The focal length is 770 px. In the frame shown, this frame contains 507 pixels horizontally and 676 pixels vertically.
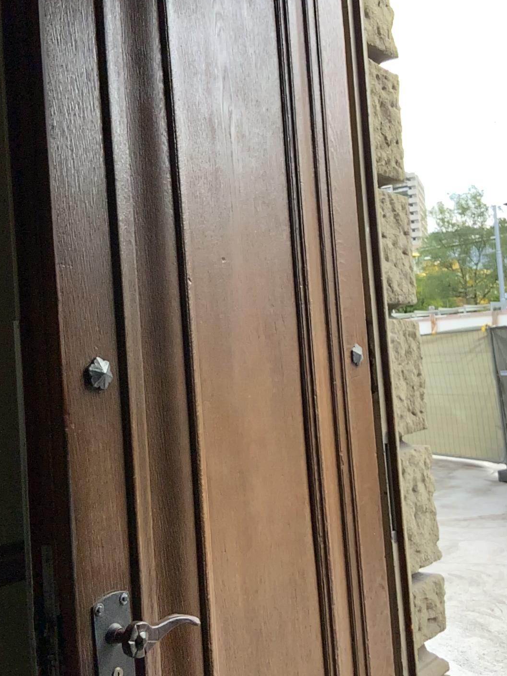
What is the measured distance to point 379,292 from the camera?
2617 mm

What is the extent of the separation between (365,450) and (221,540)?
0.64m

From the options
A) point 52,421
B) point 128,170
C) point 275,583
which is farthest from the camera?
point 275,583

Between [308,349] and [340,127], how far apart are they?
0.70 meters

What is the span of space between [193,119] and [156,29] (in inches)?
7.9

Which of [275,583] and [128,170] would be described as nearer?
[128,170]

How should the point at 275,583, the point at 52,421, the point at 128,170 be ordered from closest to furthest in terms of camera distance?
the point at 52,421 < the point at 128,170 < the point at 275,583

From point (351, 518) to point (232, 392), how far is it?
590mm

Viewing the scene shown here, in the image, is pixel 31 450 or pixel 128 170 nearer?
pixel 31 450

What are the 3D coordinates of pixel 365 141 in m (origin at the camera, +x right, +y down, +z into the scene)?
(0.35, -0.62, 2.40)

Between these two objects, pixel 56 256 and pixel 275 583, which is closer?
pixel 56 256

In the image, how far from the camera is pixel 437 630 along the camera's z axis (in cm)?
409

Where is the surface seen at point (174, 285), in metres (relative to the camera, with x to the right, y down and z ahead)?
(-0.16, -0.11, 1.59)

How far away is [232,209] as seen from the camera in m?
1.79

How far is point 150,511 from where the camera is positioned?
1496mm

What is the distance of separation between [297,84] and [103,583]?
1360mm

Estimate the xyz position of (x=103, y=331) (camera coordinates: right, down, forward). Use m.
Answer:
(-0.28, -0.01, 1.44)

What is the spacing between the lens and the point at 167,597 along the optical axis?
1.51 m

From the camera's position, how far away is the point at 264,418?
183 cm

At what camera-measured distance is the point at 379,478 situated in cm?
224

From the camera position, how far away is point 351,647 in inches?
79.9

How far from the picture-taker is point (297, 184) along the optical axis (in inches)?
79.4

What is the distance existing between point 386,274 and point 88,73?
180cm
